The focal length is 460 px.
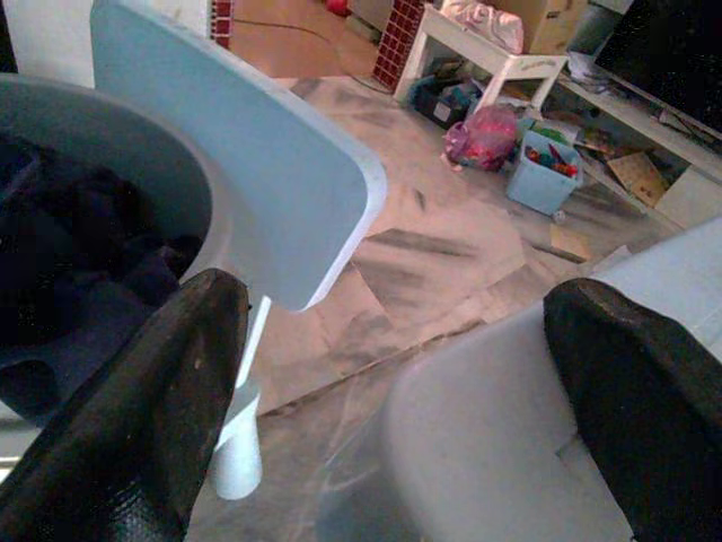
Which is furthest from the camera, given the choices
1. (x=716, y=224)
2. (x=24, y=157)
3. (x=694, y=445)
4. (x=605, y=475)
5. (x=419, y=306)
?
(x=419, y=306)

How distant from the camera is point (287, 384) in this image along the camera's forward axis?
3.143ft

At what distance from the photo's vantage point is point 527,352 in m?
0.100

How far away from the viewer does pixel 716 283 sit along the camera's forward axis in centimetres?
12.6

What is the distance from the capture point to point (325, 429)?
3.005ft

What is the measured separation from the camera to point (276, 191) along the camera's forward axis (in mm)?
428

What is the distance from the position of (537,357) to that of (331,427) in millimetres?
886

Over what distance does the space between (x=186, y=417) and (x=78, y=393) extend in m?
0.016

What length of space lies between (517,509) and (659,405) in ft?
0.098

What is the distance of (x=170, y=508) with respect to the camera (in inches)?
2.68

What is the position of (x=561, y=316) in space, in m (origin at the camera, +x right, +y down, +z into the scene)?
(0.042, 0.011, 0.095)

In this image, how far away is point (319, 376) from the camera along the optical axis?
3.261 feet

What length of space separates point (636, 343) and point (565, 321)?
0.070ft

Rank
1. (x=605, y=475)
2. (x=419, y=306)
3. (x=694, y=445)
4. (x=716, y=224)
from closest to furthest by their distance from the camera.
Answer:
(x=694, y=445) < (x=605, y=475) < (x=716, y=224) < (x=419, y=306)

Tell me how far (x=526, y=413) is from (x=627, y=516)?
0.074 ft

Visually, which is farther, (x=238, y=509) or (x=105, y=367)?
(x=238, y=509)

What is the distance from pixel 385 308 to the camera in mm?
1183

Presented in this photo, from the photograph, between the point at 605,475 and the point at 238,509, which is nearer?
the point at 605,475

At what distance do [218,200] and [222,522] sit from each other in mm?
631

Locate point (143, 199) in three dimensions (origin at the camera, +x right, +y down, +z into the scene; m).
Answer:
(-0.221, -0.066, 0.457)

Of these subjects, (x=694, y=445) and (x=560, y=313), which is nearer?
(x=694, y=445)

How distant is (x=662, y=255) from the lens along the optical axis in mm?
130

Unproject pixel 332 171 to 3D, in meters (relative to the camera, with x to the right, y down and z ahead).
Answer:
(-0.026, -0.080, 0.388)
